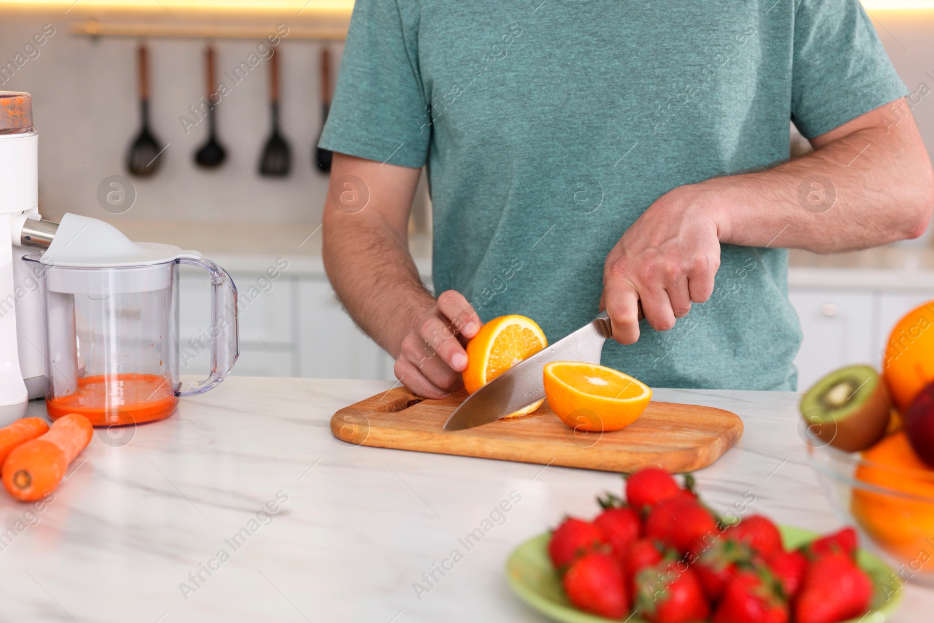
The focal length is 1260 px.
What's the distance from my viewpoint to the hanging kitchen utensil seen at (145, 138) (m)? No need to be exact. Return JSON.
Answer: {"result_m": 2.61}
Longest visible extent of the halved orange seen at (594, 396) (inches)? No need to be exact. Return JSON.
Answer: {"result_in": 3}
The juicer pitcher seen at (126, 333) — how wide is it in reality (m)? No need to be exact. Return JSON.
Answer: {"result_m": 0.17}
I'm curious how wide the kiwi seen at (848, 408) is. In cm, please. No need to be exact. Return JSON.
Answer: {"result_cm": 5}
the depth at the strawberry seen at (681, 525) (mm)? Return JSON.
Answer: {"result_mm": 740}
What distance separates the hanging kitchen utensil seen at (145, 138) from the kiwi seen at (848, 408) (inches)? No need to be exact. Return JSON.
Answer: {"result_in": 82}
